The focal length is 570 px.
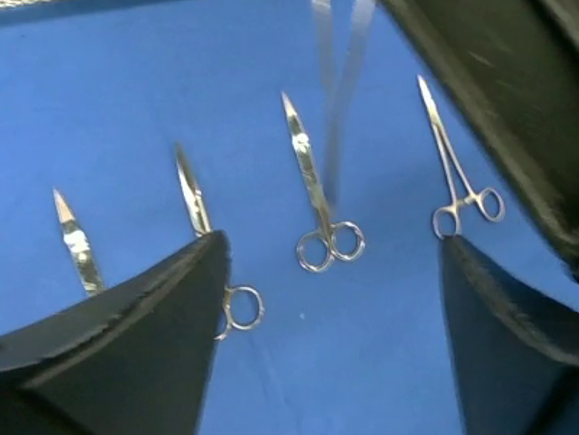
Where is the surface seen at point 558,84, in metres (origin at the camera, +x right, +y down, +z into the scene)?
(0.050, -0.025, 0.100)

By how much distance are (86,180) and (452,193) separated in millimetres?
279

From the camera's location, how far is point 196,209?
0.400m

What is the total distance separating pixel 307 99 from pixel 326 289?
14.4 centimetres

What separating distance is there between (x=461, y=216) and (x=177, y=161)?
0.234m

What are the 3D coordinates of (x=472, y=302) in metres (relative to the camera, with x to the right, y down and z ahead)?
(0.034, 0.016, 0.104)

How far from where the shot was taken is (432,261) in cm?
45.6

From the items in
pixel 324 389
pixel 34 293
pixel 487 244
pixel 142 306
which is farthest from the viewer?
pixel 487 244

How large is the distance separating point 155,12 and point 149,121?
0.078 metres

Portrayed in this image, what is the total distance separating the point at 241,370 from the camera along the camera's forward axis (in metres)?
0.401

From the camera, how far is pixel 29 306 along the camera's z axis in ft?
1.195

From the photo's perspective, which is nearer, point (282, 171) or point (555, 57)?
point (555, 57)

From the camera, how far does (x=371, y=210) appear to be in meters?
0.442

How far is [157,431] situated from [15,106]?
0.325 metres

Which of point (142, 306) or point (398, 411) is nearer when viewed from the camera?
point (142, 306)

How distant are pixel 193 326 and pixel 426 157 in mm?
376

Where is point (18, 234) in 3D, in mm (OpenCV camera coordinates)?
(-163, 9, 365)

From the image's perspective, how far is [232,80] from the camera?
416 mm

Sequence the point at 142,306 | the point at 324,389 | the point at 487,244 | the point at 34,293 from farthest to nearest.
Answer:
the point at 487,244, the point at 324,389, the point at 34,293, the point at 142,306

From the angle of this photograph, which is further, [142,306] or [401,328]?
[401,328]

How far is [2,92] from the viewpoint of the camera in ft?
1.208

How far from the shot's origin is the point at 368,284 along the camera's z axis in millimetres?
437

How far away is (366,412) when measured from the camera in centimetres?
42.8
